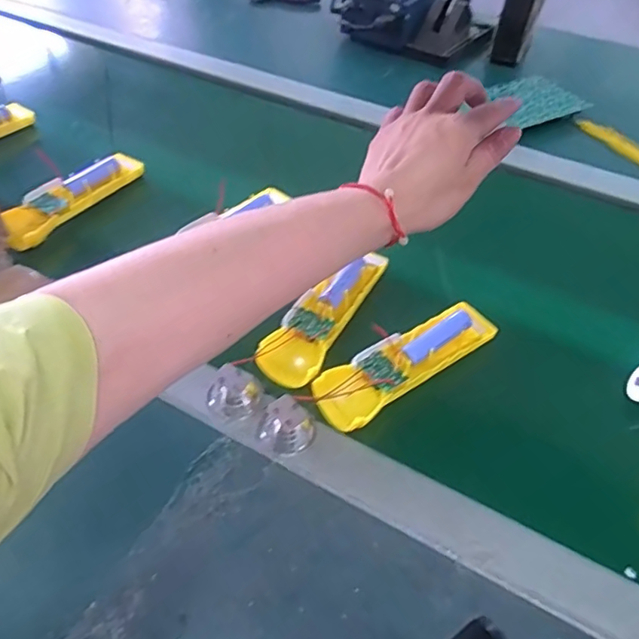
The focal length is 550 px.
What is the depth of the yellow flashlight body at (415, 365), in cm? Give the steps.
Edges: (320, 412), (489, 320)
Physical size: about 15.4 cm
Size in the image = sqrt((489 - 320)^2 + (412 - 320)^2) = 192 px
Depth = focal length * physical size / size in the image = 550 * 15.4 / 192 = 44.1 cm
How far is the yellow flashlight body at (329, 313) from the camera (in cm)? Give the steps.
Edges: (381, 255), (269, 380)
Physical size: about 14.4 cm
Size in the image = sqrt((381 - 269)^2 + (380 - 255)^2) = 168 px
Depth = focal length * physical size / size in the image = 550 * 14.4 / 168 = 47.1 cm
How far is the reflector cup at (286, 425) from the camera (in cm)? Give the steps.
Edges: (267, 405), (308, 446)
Physical size: about 4.3 cm
Size in the image = sqrt((308 - 267)^2 + (446 - 405)^2) = 58 px
Depth = focal length * physical size / size in the image = 550 * 4.3 / 58 = 40.8 cm
